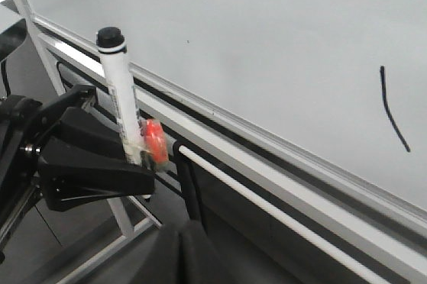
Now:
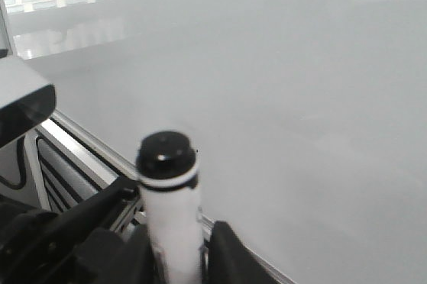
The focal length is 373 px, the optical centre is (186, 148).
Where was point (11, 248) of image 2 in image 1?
moved
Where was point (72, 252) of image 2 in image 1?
moved
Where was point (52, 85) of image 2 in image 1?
moved
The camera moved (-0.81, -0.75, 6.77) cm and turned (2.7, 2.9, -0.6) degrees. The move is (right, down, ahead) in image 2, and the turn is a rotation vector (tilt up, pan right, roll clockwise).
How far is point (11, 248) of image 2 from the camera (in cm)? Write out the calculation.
In image 1: it moved, so can't triangulate
Depth by eye: about 15.0 cm
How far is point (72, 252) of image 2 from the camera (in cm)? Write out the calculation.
In image 1: it moved, so can't triangulate
Depth by eye: about 16.5 cm
